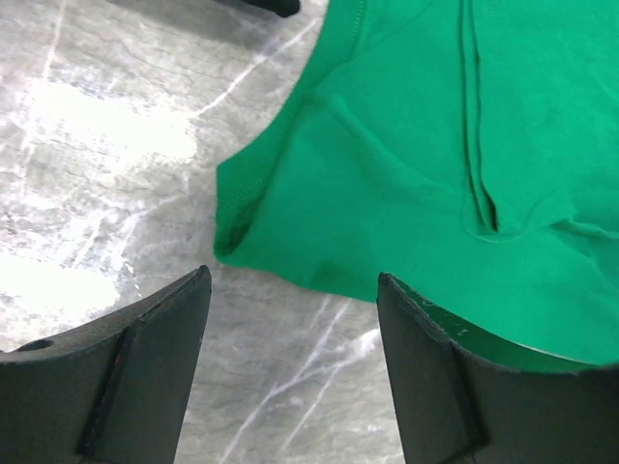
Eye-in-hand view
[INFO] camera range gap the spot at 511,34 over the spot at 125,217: 60 millimeters
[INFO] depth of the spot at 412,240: 232 millimeters
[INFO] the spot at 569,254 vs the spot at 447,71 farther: the spot at 569,254
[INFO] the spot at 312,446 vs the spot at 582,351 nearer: the spot at 312,446
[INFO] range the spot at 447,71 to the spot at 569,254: 170 millimeters
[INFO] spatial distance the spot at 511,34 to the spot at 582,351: 249 millimeters
